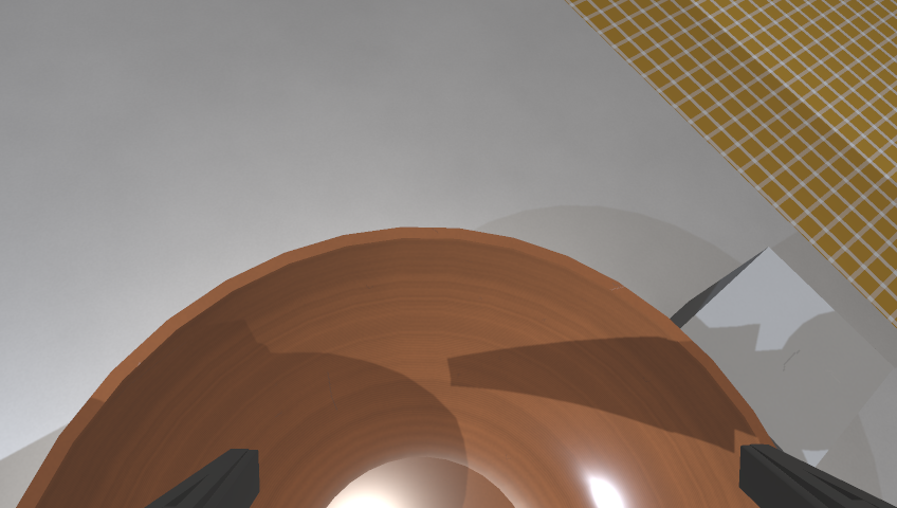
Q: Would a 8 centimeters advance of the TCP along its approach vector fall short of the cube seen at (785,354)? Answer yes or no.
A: No
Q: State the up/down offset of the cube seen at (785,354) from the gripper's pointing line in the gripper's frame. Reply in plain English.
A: Should be 1.0 centimeters up.
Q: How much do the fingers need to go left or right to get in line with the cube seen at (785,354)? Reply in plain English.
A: It comes to 7.7 centimeters right.
